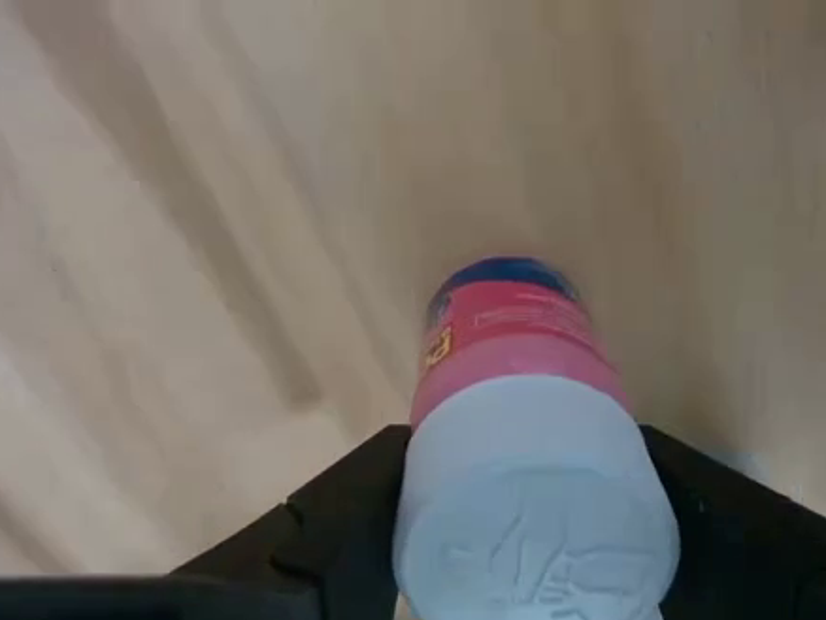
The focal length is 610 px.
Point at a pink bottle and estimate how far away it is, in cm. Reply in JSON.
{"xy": [519, 404], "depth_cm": 8.1}
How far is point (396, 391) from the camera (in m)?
0.212
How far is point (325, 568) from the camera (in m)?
0.061
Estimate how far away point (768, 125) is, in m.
0.132
